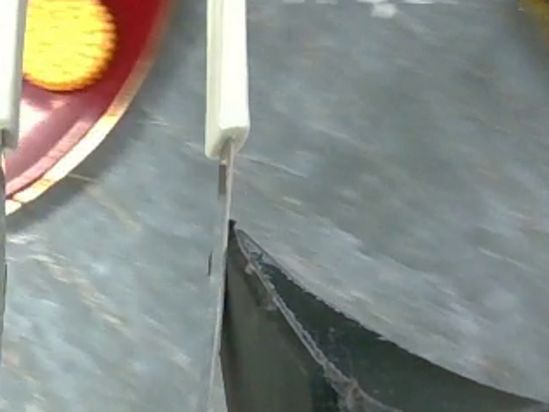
Is the point at x=429, y=101 at less than 80 cm from the camera? Answer: Yes
Depth of the point at x=261, y=6 from the viewer? Tell me briefly. Answer: The point at x=261, y=6 lies at roughly 36.4 cm from the camera.
What's the distance to the point at x=155, y=369 from the camera position? Tell me briefly. Answer: The range from the camera to the point at x=155, y=369 is 34.2 cm.
